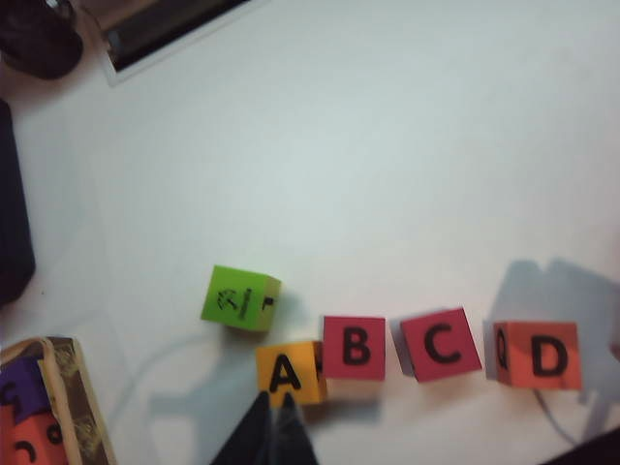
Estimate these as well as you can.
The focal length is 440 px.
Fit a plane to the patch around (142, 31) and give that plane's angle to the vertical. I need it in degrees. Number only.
90
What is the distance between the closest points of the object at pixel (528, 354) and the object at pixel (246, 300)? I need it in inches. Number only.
7.6
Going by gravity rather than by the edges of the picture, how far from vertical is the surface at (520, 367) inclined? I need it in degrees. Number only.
89
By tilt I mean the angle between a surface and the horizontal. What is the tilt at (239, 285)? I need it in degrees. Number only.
1
